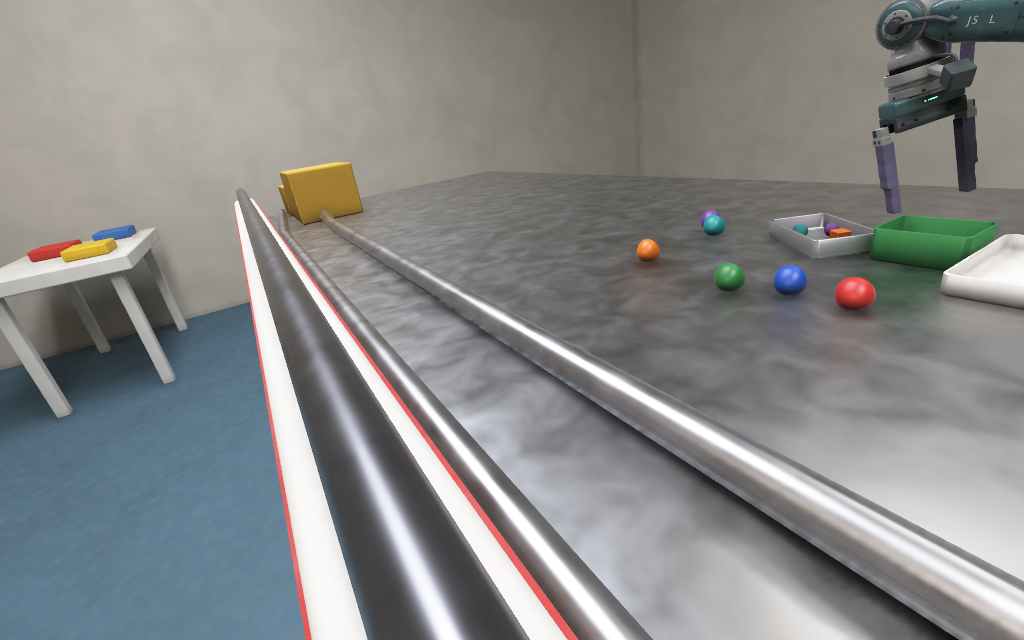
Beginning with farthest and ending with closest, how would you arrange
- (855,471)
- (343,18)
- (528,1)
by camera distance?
(528,1)
(343,18)
(855,471)

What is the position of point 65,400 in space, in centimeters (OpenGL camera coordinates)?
(-245.6, -44.3, -255.9)

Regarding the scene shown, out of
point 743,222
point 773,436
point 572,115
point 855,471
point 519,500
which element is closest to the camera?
point 519,500

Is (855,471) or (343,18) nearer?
(855,471)

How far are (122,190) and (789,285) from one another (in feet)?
14.565

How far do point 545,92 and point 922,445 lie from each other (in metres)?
5.275

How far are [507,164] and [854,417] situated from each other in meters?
4.939

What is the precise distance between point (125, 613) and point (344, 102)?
151.41 inches

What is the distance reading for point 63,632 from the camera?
4.322 feet

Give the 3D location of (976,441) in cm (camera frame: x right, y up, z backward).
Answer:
(31.2, -8.2, -31.3)

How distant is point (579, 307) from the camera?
2.032 feet

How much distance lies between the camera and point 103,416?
2494 mm

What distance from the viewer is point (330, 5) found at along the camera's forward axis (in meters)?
3.786

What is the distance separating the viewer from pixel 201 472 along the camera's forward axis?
6.274 feet

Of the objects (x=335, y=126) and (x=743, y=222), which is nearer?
(x=743, y=222)

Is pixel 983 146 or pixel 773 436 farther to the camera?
pixel 983 146

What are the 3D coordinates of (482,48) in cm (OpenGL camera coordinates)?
(-28.5, 262.3, -449.4)

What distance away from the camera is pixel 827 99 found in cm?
389.0

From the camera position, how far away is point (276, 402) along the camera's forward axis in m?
0.327

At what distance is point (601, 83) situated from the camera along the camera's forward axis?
527.1 centimetres

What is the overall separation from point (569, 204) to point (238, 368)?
244.7 cm

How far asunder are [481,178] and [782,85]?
3.515 meters

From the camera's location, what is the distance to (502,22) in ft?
14.835
